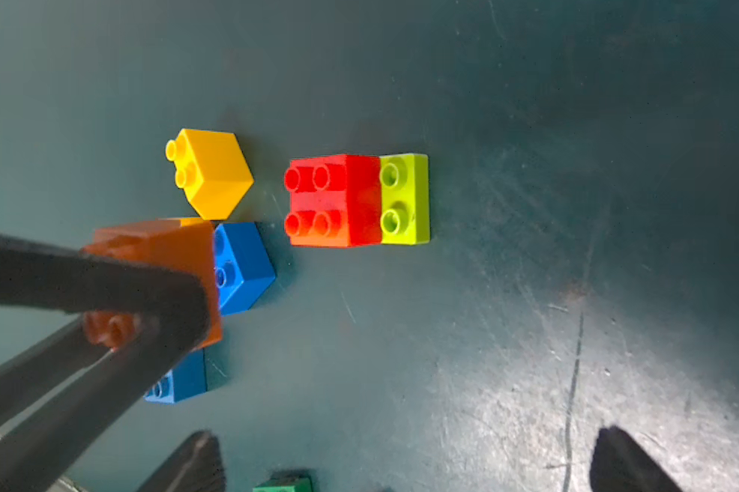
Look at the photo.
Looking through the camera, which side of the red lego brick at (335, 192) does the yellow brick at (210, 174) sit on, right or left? left
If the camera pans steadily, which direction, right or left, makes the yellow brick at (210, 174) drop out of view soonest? right
